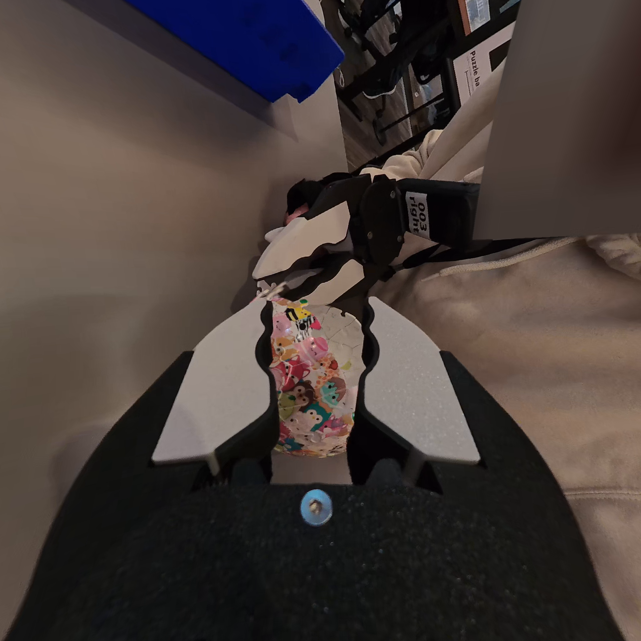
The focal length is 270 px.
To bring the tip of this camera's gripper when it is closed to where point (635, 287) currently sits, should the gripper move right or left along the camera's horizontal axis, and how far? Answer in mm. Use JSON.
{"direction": "right", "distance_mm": 268}

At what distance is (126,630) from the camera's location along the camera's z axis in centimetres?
3.7

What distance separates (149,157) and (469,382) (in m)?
0.258

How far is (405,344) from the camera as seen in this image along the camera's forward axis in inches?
3.74

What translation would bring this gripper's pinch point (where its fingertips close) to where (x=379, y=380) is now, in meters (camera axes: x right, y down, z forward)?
(0.019, 0.028, -0.063)

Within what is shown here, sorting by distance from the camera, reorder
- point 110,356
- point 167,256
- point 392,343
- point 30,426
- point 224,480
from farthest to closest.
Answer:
point 167,256 > point 110,356 > point 30,426 > point 392,343 > point 224,480

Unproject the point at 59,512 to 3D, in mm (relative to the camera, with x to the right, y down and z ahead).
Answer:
(-50, 37, 52)

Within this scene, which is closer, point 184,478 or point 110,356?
point 184,478

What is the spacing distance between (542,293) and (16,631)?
0.353 meters

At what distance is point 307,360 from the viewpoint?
0.149 metres

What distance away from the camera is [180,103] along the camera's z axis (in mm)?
232

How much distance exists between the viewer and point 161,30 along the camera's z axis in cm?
22.8

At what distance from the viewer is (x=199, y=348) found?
9.3 cm

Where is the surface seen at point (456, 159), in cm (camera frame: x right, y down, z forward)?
(15.6, -18.5, 30.8)

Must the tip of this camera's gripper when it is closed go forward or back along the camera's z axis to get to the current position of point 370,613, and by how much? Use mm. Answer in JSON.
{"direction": "back", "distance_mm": 105}

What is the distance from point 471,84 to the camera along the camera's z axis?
24.07 inches

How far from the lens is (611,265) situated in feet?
0.757

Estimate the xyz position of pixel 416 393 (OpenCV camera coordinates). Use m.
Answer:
(0.027, 0.021, 0.076)

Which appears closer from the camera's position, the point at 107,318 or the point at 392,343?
the point at 392,343

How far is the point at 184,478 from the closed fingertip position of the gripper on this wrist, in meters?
0.100

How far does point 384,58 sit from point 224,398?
2679 millimetres

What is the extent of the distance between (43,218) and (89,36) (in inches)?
5.54

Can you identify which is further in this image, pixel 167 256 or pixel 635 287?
pixel 635 287

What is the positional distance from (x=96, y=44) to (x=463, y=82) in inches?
28.94

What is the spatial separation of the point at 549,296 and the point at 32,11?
17.28 inches

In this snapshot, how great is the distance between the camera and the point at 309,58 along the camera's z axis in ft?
0.888

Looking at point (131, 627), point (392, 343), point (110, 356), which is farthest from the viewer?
point (110, 356)
